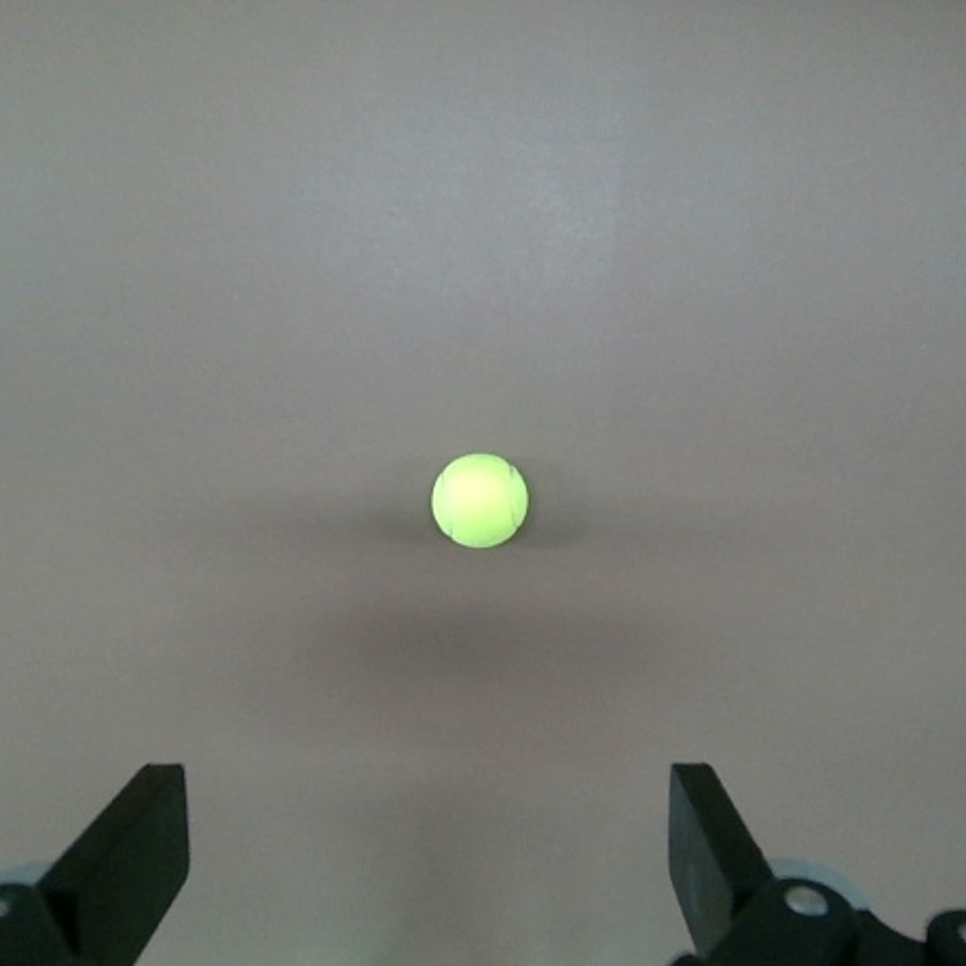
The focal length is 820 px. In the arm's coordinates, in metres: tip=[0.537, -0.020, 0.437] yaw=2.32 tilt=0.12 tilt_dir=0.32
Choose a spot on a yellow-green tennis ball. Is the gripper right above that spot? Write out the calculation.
Yellow-green tennis ball: pixel (483, 489)
Where the gripper would land: (497, 438)
Offset right in the picture ≈ -0.008 m
Offset up in the picture ≈ -0.026 m
Picture right, in the arm's axes = (cos(yaw), sin(yaw)) = (cos(2.32), sin(2.32)) = (-0.681, 0.732)
Picture up, in the arm's axes = (-sin(yaw), cos(yaw)) = (-0.732, -0.681)
Move = offset right · picture right + offset up · picture up = -0.008 · (-0.681, 0.732) + (-0.026) · (-0.732, -0.681) = (0.024, 0.012) m
New position = tip + move = (0.537, -0.020) + (0.024, 0.012) = (0.561, -0.008) m
Length of the move = √(0.024² + 0.012²) = 0.027 m
Lined up (within 0.02 m)? 0.027 ≥ 0.02, so no
